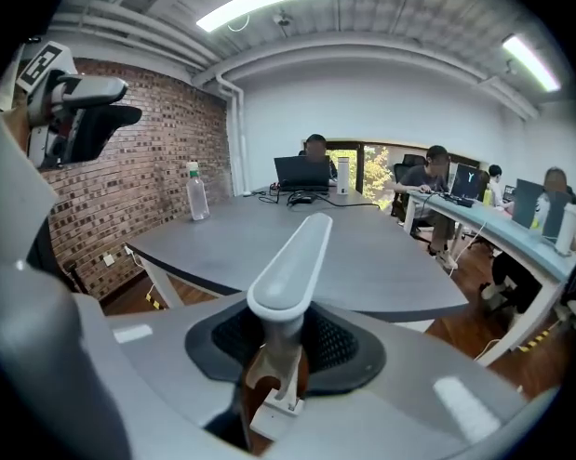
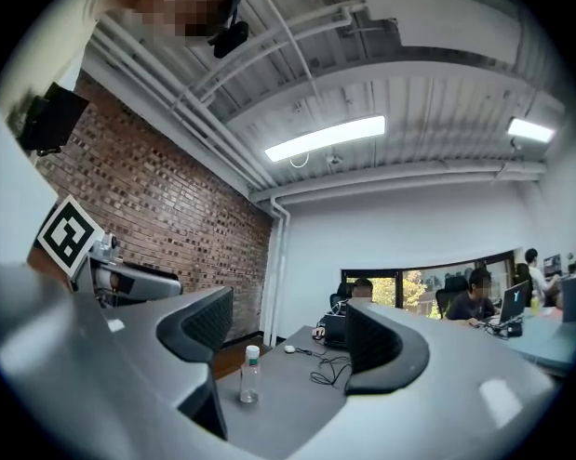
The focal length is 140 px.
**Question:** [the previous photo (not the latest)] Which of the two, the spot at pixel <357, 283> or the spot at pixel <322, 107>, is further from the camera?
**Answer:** It would be the spot at pixel <322, 107>.

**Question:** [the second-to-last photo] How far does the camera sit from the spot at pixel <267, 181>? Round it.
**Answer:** That's 2.3 m.

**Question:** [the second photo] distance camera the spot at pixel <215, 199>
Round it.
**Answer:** 1.7 m.

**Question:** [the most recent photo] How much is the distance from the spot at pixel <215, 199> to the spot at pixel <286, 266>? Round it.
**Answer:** approx 1.6 m

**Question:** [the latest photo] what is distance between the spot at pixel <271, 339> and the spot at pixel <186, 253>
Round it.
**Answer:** Somewhere around 1.8 m.

